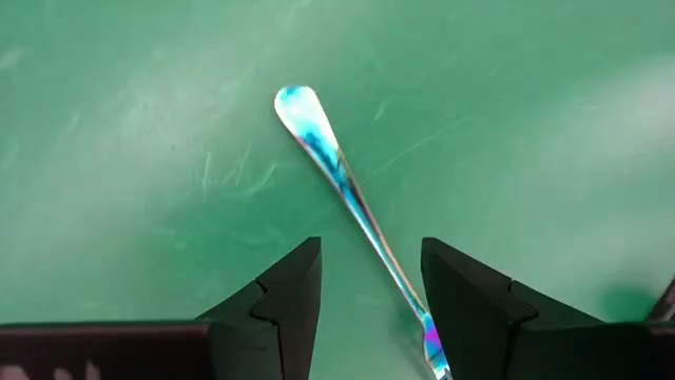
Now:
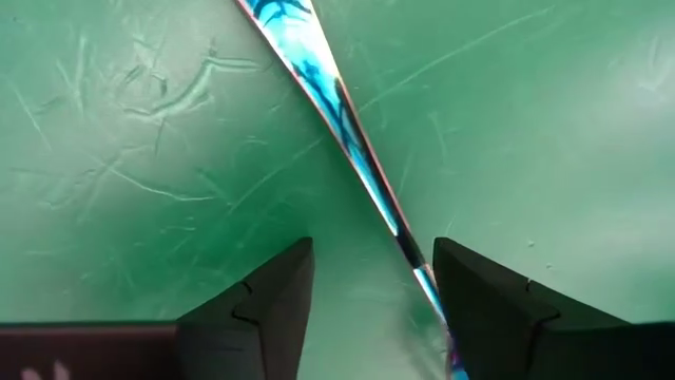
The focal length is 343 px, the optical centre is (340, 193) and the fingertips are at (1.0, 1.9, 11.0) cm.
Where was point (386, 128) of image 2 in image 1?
[375, 193]
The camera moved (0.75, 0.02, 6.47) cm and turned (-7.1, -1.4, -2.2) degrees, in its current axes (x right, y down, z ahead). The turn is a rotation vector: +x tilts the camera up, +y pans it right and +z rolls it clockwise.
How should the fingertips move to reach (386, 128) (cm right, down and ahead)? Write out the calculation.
In image 1: (375, 193)
Lens distortion: small
Corrected for the turn = (375, 193) rotated by (7.1, 1.4, 2.2) degrees = (385, 152)
Disparity in y = 152 - 128 = 24 px
Pixels from centre = 152 - 193 = -41 px
Depth = (focal length * move down - pixels from centre * move ahead) / disparity = (343 * 0.02 - (-41) * 6.47) / 24 = (6.86 - (-265.27)) / 24 = 272.13 / 24 = 11.3 cm
Right of the camera = (x - centre x) * depth / focal length = (386 - 340) * 11.3 / 343 = 1.5 cm
Down from the camera = (y - centre y) * depth / focal length = (128 - 193) * 11.3 / 343 = -2.1 cm
Offset = (right, down, depth) - fingertips = (1.5, -2.1, 11.3) - (1.0, 1.9, 11.0) = (0.5, -4.0, 0.3) cm
Between the fingers? no
